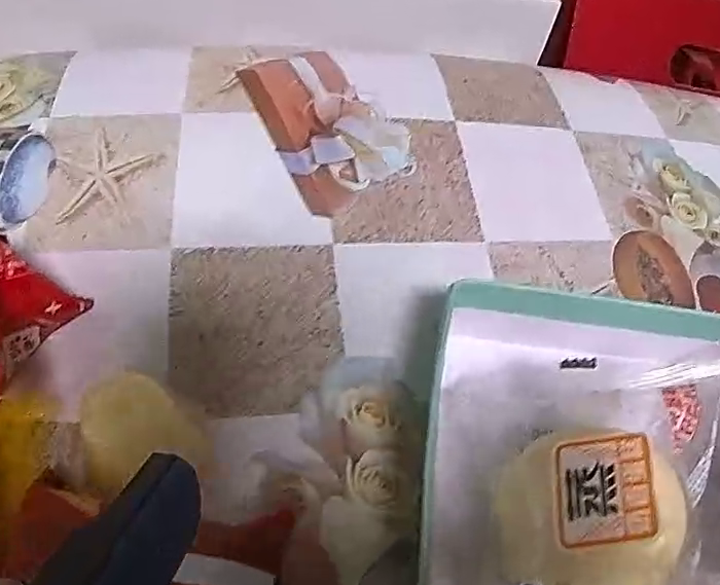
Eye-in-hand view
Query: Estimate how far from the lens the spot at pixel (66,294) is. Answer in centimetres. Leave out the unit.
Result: 20.2
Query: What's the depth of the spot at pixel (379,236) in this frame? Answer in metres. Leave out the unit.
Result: 0.247
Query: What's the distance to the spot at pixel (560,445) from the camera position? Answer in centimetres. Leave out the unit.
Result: 15.8
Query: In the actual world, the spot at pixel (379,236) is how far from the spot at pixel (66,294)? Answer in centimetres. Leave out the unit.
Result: 12.0
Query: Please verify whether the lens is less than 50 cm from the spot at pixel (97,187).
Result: yes
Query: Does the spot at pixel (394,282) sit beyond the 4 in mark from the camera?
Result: yes
